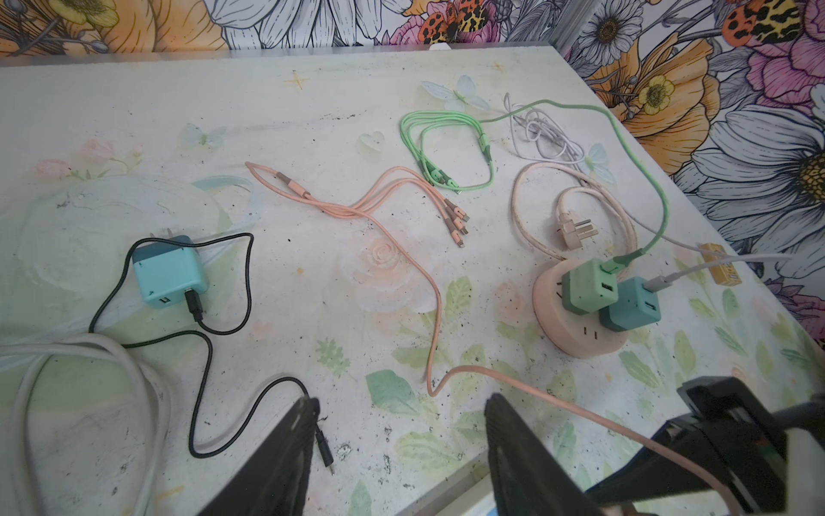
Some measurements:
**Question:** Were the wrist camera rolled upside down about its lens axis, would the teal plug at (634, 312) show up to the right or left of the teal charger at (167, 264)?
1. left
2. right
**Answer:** 1.

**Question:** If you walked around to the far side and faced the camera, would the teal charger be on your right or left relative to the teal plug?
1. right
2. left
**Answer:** 1.

